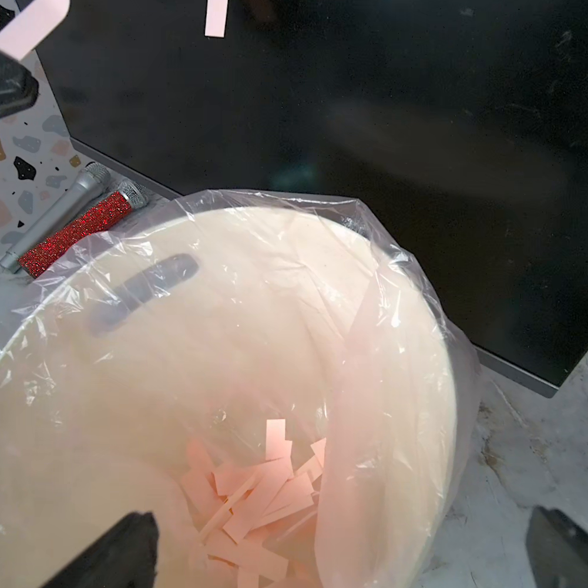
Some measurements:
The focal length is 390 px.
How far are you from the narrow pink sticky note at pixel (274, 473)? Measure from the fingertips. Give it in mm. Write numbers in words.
Three hundred fifteen millimetres.

